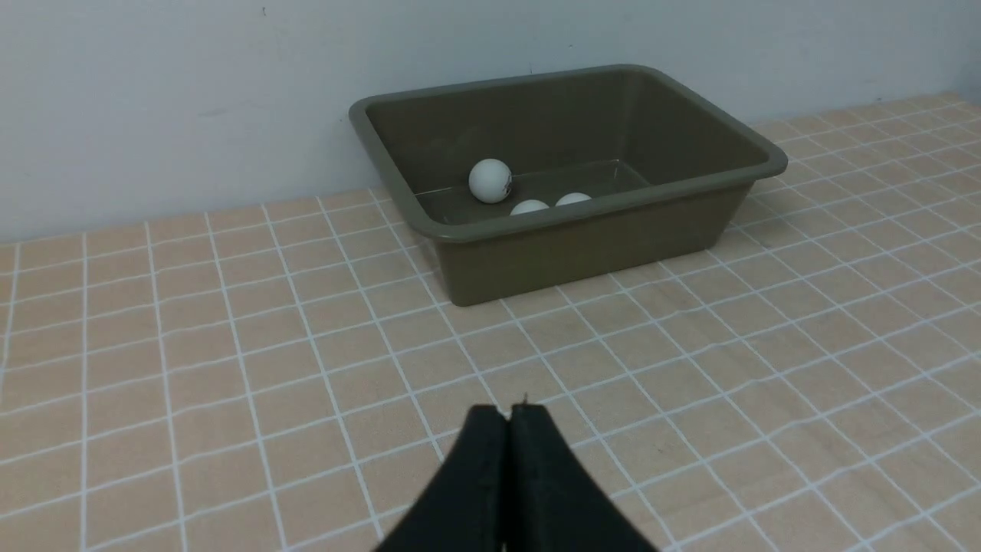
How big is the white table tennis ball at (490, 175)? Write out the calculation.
True size: about 3.9 cm
Endpoints: (490, 159), (490, 202)
Size in pixels = 202 - 159 = 43 px
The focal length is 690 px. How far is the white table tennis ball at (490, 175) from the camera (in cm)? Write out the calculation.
Distance from the camera = focal length * true size / size in pixels = 690 * 3.9 / 43 = 62.6 cm
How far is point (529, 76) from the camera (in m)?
0.638
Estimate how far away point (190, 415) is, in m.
0.432
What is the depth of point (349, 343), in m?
0.488
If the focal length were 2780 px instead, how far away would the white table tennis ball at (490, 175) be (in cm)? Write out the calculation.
Distance from the camera = focal length * true size / size in pixels = 2780 * 3.9 / 43 = 252.1 cm
